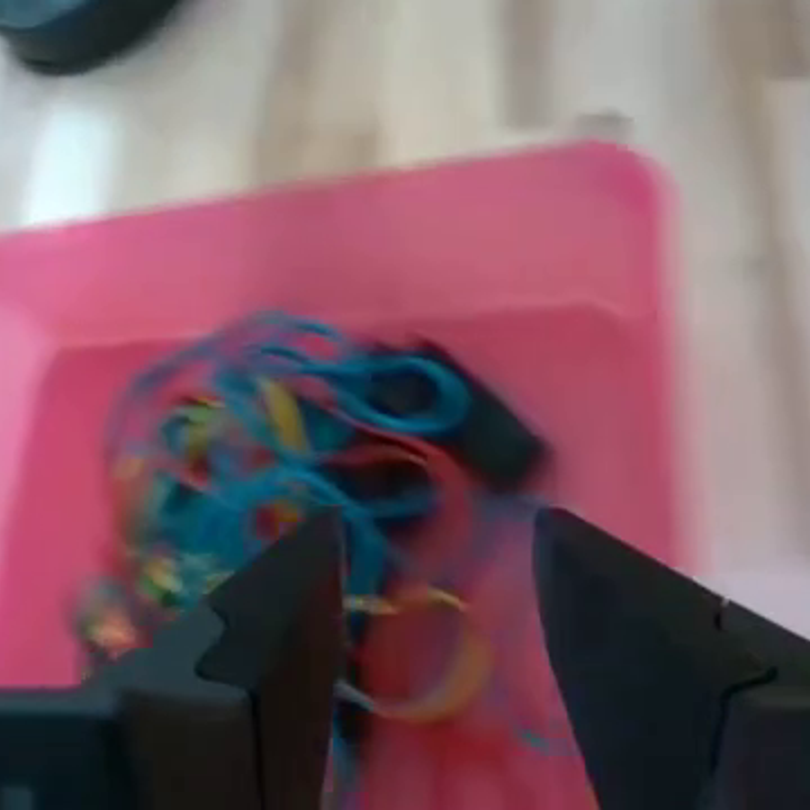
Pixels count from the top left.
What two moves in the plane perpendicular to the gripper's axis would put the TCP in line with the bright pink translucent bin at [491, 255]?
right 2.4 centimetres and up 2.5 centimetres
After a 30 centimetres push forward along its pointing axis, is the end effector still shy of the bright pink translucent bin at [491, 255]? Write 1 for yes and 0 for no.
0
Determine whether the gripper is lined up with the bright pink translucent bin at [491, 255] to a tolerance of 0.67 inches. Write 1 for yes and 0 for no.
0
